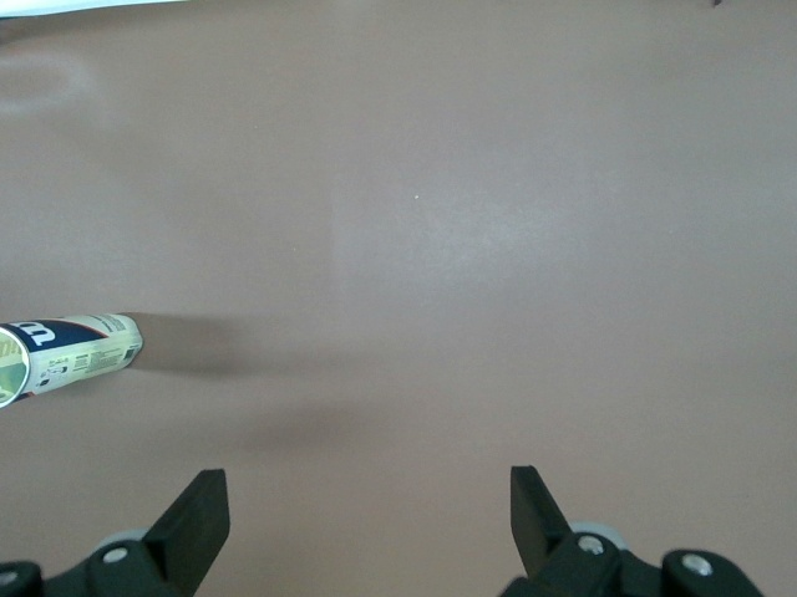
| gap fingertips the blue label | 444 millimetres |
